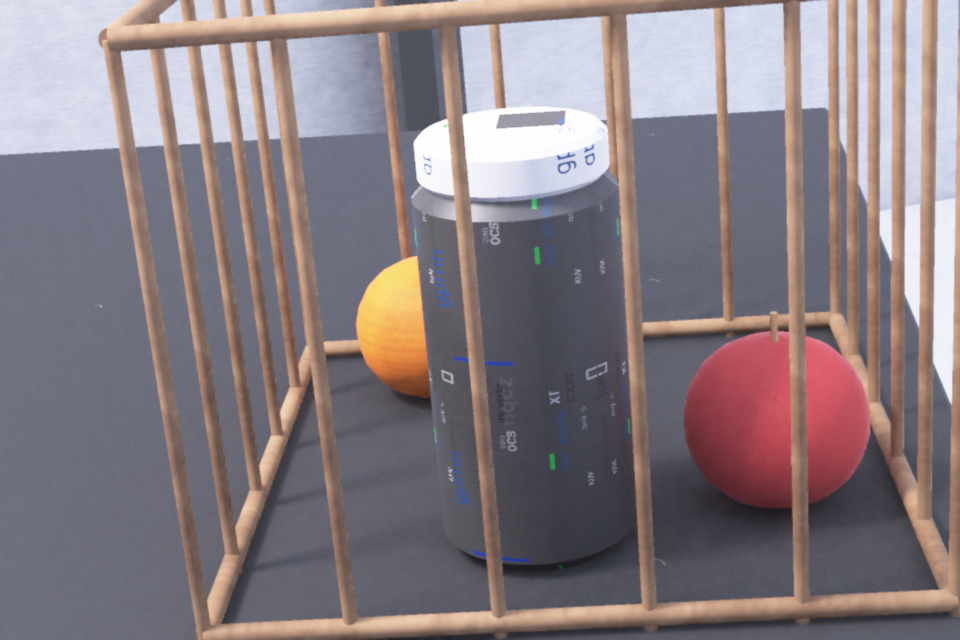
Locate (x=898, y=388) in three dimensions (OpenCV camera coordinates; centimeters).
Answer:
(14.6, 2.4, 58.9)

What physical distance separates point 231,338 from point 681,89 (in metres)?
3.169

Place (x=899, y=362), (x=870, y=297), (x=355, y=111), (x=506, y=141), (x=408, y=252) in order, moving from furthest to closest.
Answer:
(x=355, y=111), (x=408, y=252), (x=870, y=297), (x=899, y=362), (x=506, y=141)

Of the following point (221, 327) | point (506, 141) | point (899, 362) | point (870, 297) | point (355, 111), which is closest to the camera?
point (506, 141)

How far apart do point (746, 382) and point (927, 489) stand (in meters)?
0.068

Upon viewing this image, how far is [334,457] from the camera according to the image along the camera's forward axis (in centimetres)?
50.2

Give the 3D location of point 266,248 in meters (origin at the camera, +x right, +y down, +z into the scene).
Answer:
(-0.116, -0.039, 0.915)

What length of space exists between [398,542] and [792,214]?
0.640 ft

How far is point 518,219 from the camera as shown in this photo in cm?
50.9

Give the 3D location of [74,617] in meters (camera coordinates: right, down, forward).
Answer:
(-0.133, 0.098, 0.554)

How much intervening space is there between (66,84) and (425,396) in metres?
2.779

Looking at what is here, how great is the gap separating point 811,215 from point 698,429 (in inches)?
13.72

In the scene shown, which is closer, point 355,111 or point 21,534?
point 21,534

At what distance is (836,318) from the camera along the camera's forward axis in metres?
0.728

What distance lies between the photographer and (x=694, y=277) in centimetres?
81.5

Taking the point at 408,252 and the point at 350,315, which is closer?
the point at 408,252

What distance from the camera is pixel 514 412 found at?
53.1cm

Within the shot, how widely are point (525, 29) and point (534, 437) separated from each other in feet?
10.076

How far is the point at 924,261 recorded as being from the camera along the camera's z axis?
52.2 centimetres

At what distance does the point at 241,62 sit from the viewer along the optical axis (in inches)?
133.55

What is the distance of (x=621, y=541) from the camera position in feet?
1.878

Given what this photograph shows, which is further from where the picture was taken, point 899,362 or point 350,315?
point 350,315

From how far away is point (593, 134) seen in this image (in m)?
0.520
